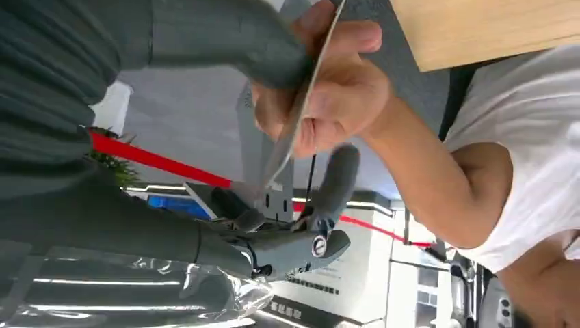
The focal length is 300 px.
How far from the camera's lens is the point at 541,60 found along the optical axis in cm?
51.1

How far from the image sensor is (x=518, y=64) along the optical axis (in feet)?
1.748

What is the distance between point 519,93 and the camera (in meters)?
0.517

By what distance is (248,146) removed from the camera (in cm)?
114.7

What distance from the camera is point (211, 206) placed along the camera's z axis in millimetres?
945
